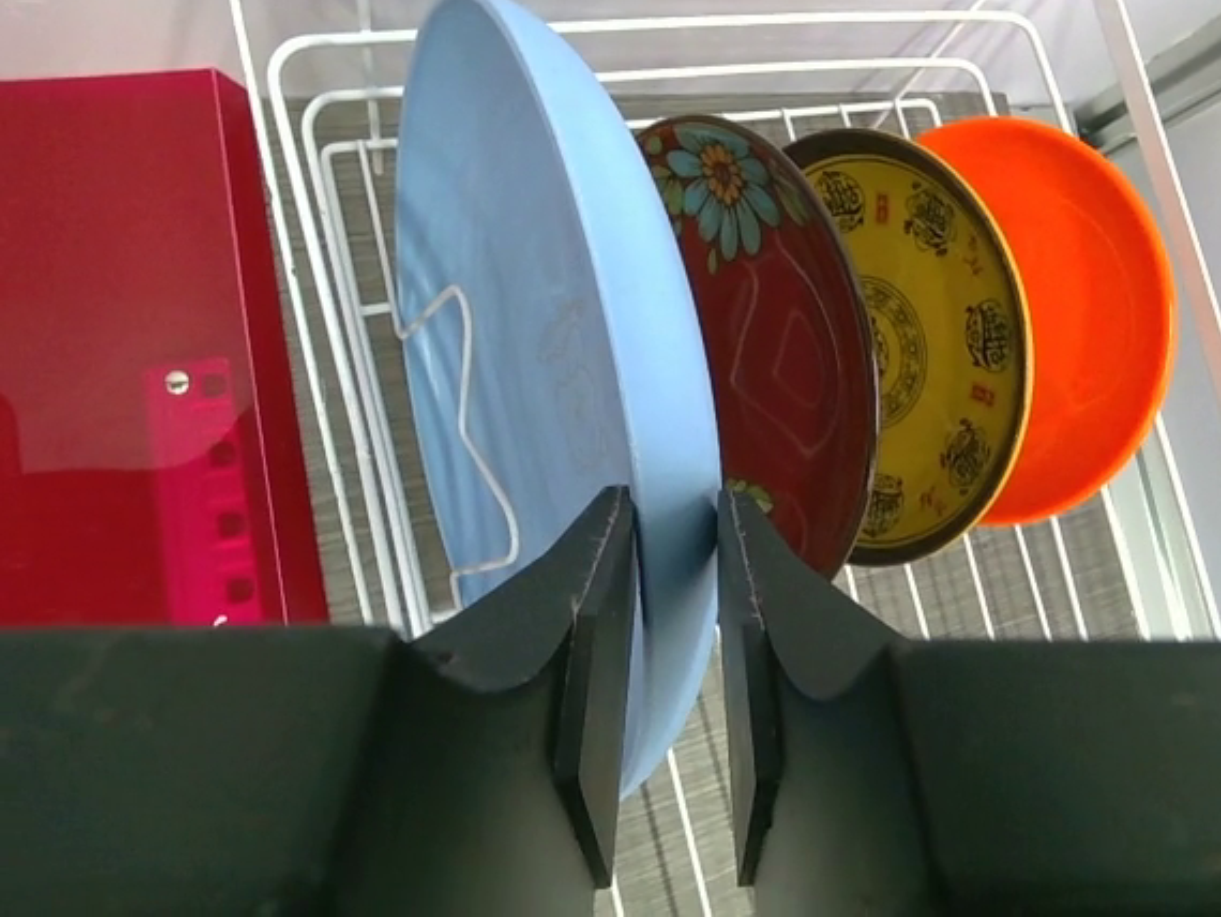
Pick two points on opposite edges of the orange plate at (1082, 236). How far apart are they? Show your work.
Physical size ≈ 12.8 cm
Edge pixels: (1030, 120), (1094, 494)
Apparent size = √((1094 − 1030)² + (494 − 120)²) = 379 px
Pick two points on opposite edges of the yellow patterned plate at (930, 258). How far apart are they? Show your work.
Physical size ≈ 12.7 cm
Edge pixels: (892, 138), (955, 536)
Apparent size = √((955 − 892)² + (536 − 138)²) = 403 px
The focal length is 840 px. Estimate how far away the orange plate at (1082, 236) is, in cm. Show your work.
Distance = focal length × physical size ÷ apparent size = 840 × 12.8 ÷ 379 = 28.4 cm
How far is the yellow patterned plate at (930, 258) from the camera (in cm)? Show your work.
Distance = focal length × physical size ÷ apparent size = 840 × 12.7 ÷ 403 = 26.5 cm
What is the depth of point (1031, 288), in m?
0.293
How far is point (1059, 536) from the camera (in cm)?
40.7
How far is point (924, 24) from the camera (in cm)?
35.4
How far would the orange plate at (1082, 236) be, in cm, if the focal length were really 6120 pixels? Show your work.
Distance = focal length × physical size ÷ apparent size = 6120 × 12.8 ÷ 379 = 206.7 cm
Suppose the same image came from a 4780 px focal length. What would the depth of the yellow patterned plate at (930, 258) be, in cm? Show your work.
Distance = focal length × physical size ÷ apparent size = 4780 × 12.7 ÷ 403 = 150.6 cm
